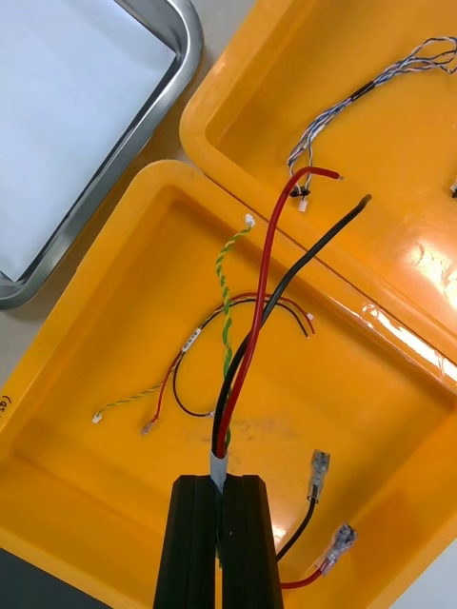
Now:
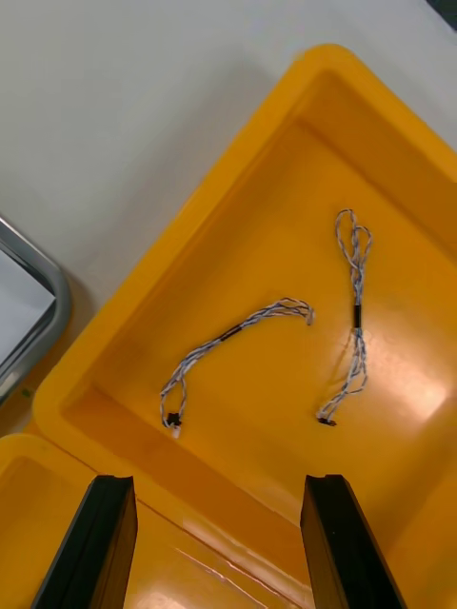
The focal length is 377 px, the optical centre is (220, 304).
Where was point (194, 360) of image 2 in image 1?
[322, 125]
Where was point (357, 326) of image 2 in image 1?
out of view
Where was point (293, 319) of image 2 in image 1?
[431, 75]
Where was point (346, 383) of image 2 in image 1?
out of view
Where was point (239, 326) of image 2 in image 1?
[372, 84]
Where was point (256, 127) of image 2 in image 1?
out of view
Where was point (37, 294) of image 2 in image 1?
[157, 51]
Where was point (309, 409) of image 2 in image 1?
[442, 183]
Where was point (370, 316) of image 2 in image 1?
out of view
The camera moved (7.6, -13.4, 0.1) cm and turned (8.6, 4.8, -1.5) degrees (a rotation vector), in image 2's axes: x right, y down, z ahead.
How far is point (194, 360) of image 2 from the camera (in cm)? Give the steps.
In image 1: (322, 125)
Lens distortion: small
With the camera's turn undone = (322, 125) rotated by (-8.6, -4.8, 1.5) degrees = (288, 195)
Parallax in y = 195 - 360 = -165 px
Pixels from centre = 195 - 304 = -109 px
Depth = (focal length * move down - pixels from centre * move ahead) / parallax = (377 * (-13.4) - (-109) * 0.1) / (-165) = (-5051.8 - (-10.9)) / (-165) = -5040.9 / (-165) = 30.6 cm
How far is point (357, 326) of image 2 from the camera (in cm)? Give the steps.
In image 1: out of view, so can't triangulate
Estimated depth ≈ 31.0 cm
